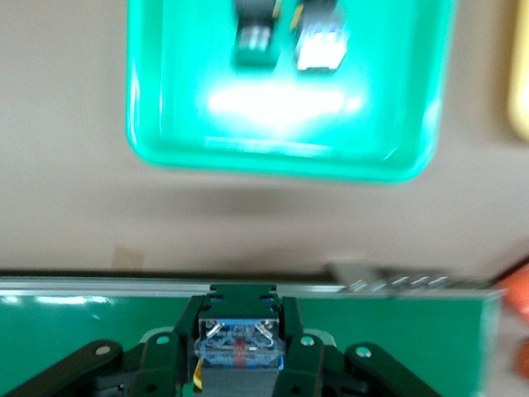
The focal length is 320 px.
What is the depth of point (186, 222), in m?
0.299
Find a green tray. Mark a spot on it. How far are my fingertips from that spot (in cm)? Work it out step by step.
Where the fingertips would meet: pixel (245, 316), depth ≈ 16.4 cm
Green tray: pixel (360, 121), depth ≈ 28.3 cm
Forward = object depth - fingertip depth = 28.3 - 16.4 = 11.9 cm
Right of the fingertips ≈ 9.4 cm
Down from the fingertips ≈ -12.9 cm
Distance = √(forward² + right² + down²) = √(11.9² + 9.4² + (-12.9)²) = 19.9 cm
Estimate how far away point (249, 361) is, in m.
0.124
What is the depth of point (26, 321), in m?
0.241
